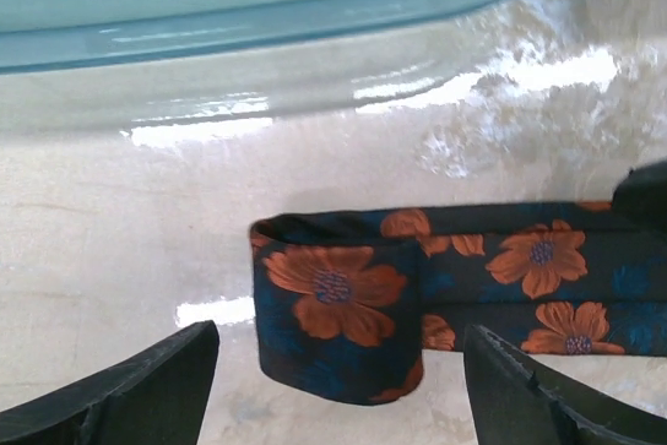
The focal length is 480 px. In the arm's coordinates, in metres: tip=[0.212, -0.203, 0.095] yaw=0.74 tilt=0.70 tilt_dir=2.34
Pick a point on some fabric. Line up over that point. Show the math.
Fabric: pixel (358, 289)
Where the gripper would land: (343, 316)
Error right in the image ~ 0.005 m
Error up in the image ~ 0.010 m
Image right, in the arm's axes = (cos(yaw), sin(yaw)) = (cos(0.74), sin(0.74)) = (0.738, 0.674)
Image up, in the arm's axes = (-sin(yaw), cos(yaw)) = (-0.674, 0.738)
Move = error right * image right + error up * image up = 0.005 * (0.738, 0.674) + 0.010 * (-0.674, 0.738) = (-0.003, 0.011) m
Target = tip + move = (0.212, -0.203) + (-0.003, 0.011) = (0.209, -0.192) m
Length of the move = sqrt((-0.003)**2 + 0.011**2) = 0.011 m
Lined up already (within 0.02 m)? 0.011 < 0.02, so yes
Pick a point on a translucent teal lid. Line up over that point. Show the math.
Translucent teal lid: pixel (44, 14)
Where the gripper would land: (343, 316)
Error right in the image ~ -0.137 m
Error up in the image ~ 0.123 m
Image right, in the arm's axes = (cos(yaw), sin(yaw)) = (cos(0.74), sin(0.74)) = (0.738, 0.674)
Image up, in the arm's axes = (-sin(yaw), cos(yaw)) = (-0.674, 0.738)
Move = error right * image right + error up * image up = -0.137 * (0.738, 0.674) + 0.123 * (-0.674, 0.738) = (-0.184, -0.002) m
Target = tip + move = (0.212, -0.203) + (-0.184, -0.002) = (0.028, -0.205) m
Length of the move = sqrt((-0.184)**2 + (-0.002)**2) = 0.184 m
Lined up already (within 0.02 m)? 0.184 >= 0.02, so no
